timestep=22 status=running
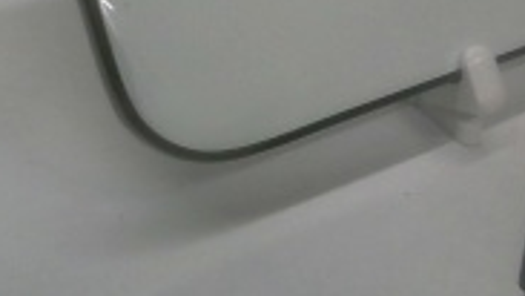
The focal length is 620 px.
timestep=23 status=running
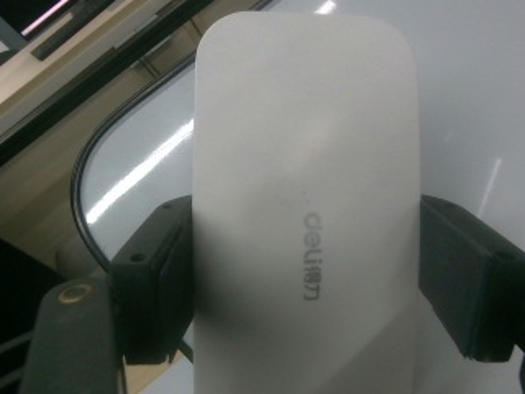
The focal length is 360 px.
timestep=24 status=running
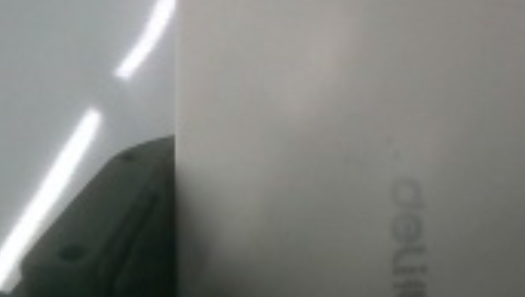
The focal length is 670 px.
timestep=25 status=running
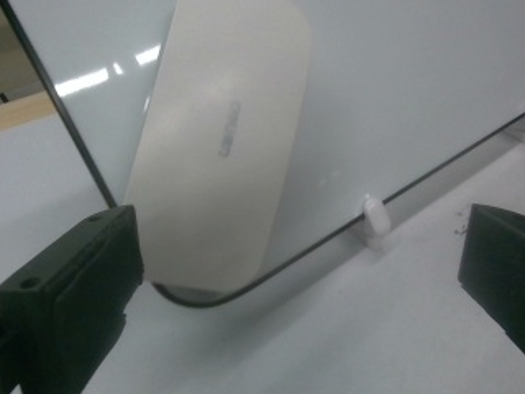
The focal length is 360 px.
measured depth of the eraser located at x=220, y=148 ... 0.168 meters.
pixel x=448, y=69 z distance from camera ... 0.226 meters.
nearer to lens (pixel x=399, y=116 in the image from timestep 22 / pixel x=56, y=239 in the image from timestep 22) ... Pixel x=56, y=239 in the image from timestep 22.
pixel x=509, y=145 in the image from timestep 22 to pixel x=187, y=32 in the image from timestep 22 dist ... 0.130 meters.
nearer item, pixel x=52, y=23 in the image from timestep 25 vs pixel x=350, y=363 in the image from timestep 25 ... Pixel x=52, y=23 in the image from timestep 25.
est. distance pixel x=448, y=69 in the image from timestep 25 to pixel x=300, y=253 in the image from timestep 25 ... 0.154 meters.
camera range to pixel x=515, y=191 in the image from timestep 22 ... 0.221 meters.
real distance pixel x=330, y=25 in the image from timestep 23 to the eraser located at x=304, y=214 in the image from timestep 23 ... 0.051 meters.
